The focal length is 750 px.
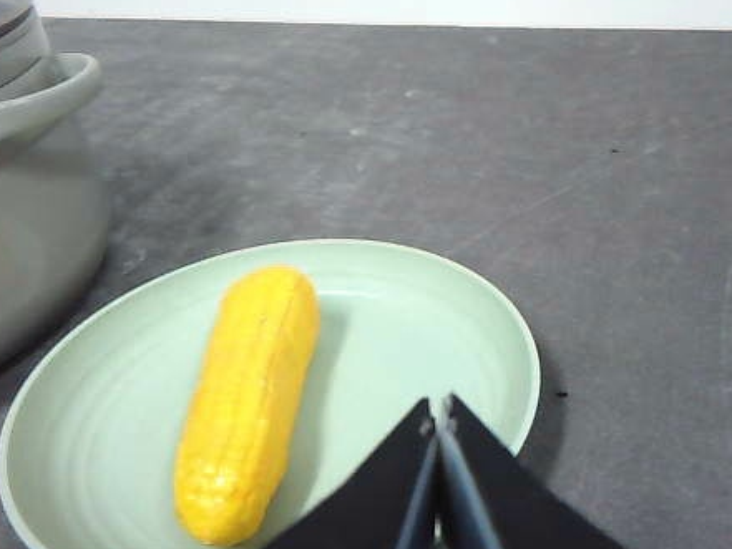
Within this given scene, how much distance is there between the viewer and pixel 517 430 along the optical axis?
258 mm

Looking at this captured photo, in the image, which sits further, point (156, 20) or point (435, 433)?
point (156, 20)

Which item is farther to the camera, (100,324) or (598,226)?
(598,226)

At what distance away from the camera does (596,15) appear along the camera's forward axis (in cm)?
72.1

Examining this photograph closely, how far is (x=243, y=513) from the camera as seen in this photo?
242 millimetres

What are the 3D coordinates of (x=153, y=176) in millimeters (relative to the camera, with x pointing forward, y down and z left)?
(523, -66, 142)

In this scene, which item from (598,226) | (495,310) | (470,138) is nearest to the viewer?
(495,310)

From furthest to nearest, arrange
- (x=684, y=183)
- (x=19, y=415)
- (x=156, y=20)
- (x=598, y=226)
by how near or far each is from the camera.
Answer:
(x=156, y=20), (x=684, y=183), (x=598, y=226), (x=19, y=415)

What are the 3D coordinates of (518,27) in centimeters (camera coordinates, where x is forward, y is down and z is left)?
(75.1, -25.2, -15.5)

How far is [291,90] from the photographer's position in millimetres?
645

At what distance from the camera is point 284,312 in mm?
308

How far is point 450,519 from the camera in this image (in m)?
0.11

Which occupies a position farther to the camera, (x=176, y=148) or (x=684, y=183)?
(x=176, y=148)

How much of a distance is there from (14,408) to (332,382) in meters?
0.12

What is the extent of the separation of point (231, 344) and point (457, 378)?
0.09 meters

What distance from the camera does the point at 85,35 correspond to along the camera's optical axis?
33.45 inches

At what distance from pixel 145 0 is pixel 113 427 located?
70.1 centimetres

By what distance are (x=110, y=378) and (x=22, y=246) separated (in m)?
0.07

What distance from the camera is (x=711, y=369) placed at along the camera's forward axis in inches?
11.99

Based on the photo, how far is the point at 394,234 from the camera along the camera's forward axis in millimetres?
428

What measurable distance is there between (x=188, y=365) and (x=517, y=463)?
0.26m

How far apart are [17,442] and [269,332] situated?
0.316ft

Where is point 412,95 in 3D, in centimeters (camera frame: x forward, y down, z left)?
(61.3, -14.7, -3.8)
